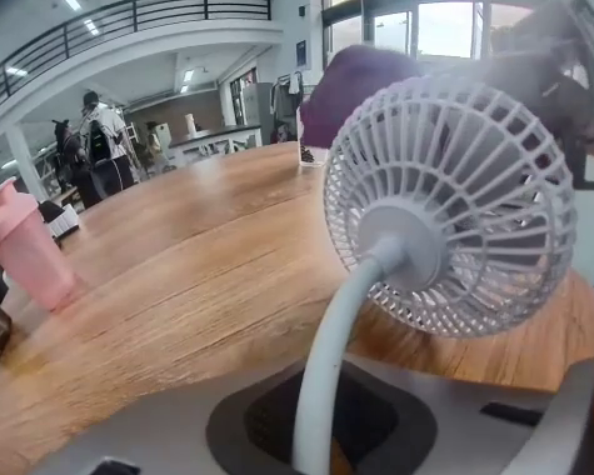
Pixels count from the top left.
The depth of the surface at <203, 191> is 355 millimeters.
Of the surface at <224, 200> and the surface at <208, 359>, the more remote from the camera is the surface at <224, 200>.
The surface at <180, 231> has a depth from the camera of 244 millimeters.
